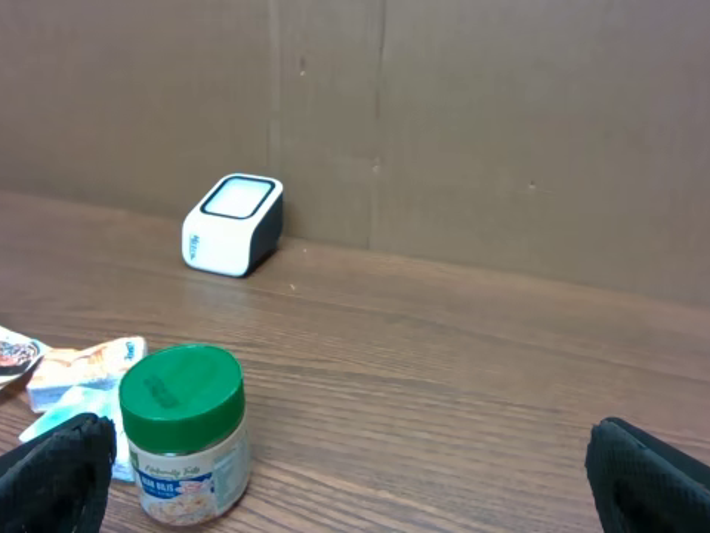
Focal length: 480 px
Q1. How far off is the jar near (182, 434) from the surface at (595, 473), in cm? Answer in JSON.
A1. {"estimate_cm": 20.4}

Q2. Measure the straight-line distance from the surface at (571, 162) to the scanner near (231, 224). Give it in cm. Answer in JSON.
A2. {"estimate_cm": 39.1}

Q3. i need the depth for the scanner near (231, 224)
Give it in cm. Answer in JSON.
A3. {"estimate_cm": 54.8}

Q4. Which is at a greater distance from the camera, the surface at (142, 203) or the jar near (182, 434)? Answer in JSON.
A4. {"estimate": "surface at (142, 203)"}

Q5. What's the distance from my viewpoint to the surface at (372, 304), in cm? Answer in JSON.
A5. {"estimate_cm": 51.7}

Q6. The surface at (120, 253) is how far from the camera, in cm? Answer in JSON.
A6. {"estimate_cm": 60.5}

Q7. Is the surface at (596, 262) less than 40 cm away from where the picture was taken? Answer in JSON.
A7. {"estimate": false}

